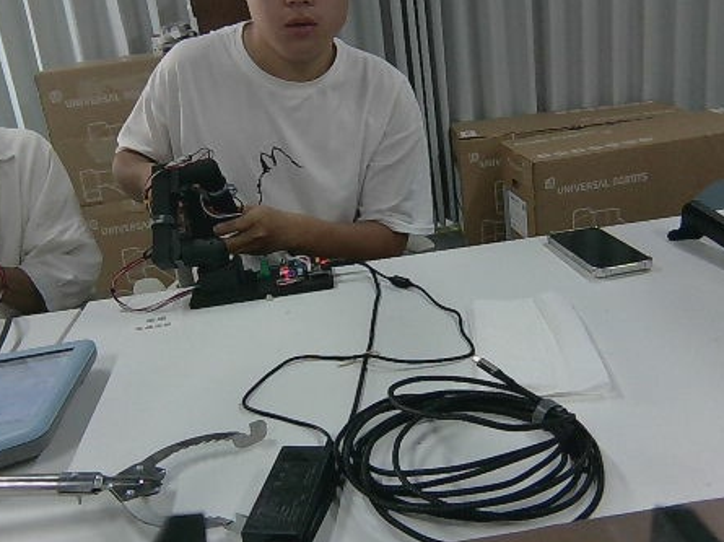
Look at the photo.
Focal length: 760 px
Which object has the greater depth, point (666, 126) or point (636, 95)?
Point (636, 95).

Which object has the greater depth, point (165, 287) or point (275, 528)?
Point (165, 287).

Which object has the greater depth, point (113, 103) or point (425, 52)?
Point (425, 52).

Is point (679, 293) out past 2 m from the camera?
No.

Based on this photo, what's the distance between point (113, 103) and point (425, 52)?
1.31 m.

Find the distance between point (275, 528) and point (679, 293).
0.57 m.

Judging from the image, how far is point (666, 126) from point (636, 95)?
0.62 m.

